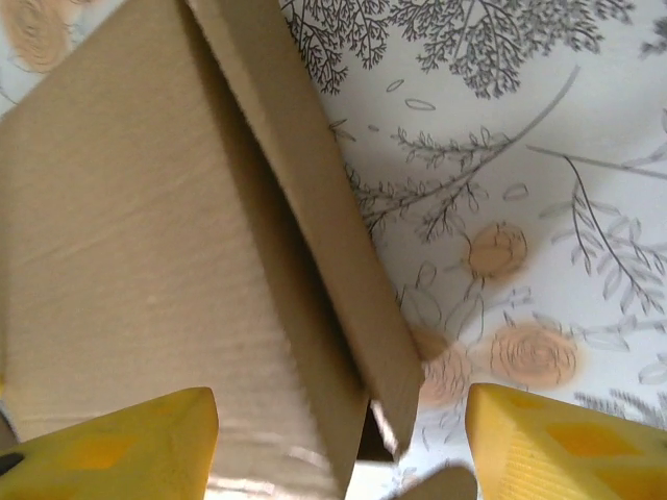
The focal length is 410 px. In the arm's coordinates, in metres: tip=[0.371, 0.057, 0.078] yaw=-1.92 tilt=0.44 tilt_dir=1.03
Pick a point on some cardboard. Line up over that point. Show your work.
Cardboard: pixel (181, 252)
Going straight down, the gripper lands at: (413, 291)
Offset right in the image ≈ -0.056 m
Offset up in the image ≈ 0.024 m
Image right, in the arm's axes = (cos(yaw), sin(yaw)) = (cos(-1.92), sin(-1.92)) = (-0.342, -0.940)
Image up, in the arm's axes = (-sin(yaw), cos(yaw)) = (0.940, -0.342)
Move = offset right · image right + offset up · image up = -0.056 · (-0.342, -0.940) + 0.024 · (0.940, -0.342) = (0.042, 0.044) m
New position = tip + move = (0.371, 0.057) + (0.042, 0.044) = (0.413, 0.101) m
Distance to move = √(0.042² + 0.044²) = 0.061 m
Lined up before moving (within 0.02 m)? 0.061 ≥ 0.02, so no
